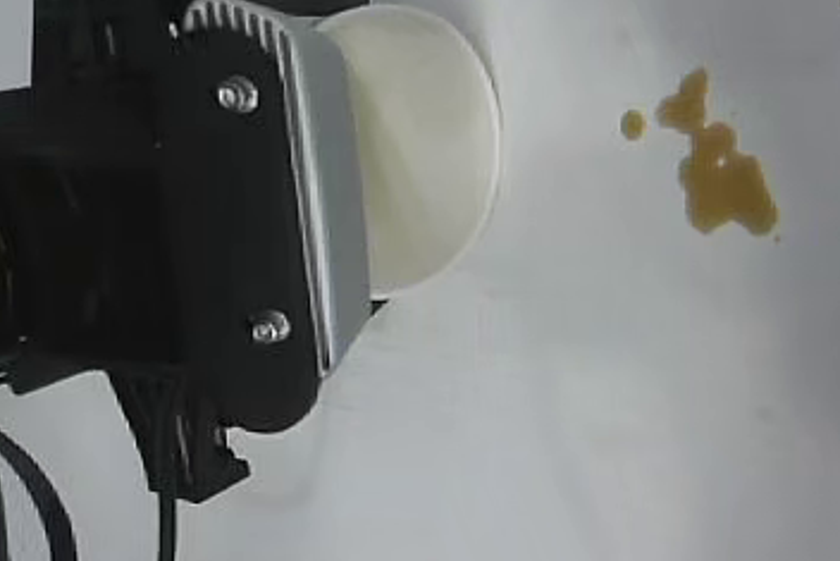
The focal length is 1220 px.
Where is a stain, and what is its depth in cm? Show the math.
Position in the image: (724, 185)
Edge pixels: (685, 79), (735, 221)
Apparent span = sqrt((735 - 685)**2 + (221 - 79)**2) = 151 px
Actual span ~ 4.3 cm
Distance from the camera = focal length * actual span / apparent span = 1220 * 4.3 / 151 = 34.7 cm
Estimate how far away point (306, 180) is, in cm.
22.7
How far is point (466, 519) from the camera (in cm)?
40.4
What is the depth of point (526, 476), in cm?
38.9
